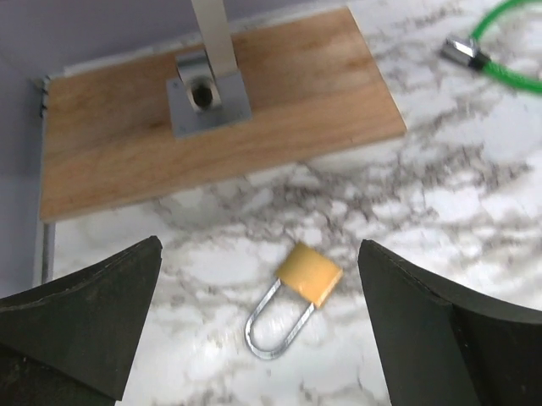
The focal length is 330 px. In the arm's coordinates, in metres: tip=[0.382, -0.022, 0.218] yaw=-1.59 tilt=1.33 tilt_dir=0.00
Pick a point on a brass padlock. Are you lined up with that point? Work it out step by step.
Brass padlock: at (306, 271)
Where the gripper would land if lowered vertically: (286, 315)
Error right in the picture ≈ 0.020 m
Error up in the picture ≈ 0.039 m
Picture right, in the arm's axes = (cos(yaw), sin(yaw)) = (cos(-1.59), sin(-1.59)) = (-0.019, -1.000)
Picture up, in the arm's axes = (-sin(yaw), cos(yaw)) = (1.000, -0.019)
Move = error right × picture right + error up × picture up = 0.020 × (-0.019, -1.000) + 0.039 × (1.000, -0.019) = (0.039, -0.021) m
Goal = tip + move = (0.382, -0.022) + (0.039, -0.021) = (0.421, -0.043) m
Length of the move = √(0.039² + (-0.021)²) = 0.044 m
Lined up (within 0.02 m)? 0.044 ≥ 0.02, so no
